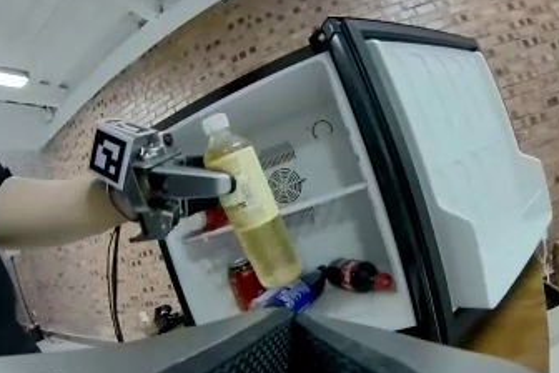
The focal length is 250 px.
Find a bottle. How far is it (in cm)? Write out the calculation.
Pixel: (250, 205)
Opposite edges: (225, 211), (271, 192)
Span in the image = √((271 − 225)² + (211 − 192)²) = 50 px
Actual span ≈ 5.6 cm
Distance from the camera = focal length × actual span ÷ span in the image = 250 × 5.6 ÷ 50 = 28.0 cm
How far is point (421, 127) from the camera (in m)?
0.34
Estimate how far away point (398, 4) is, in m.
1.34
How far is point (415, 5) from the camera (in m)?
1.31
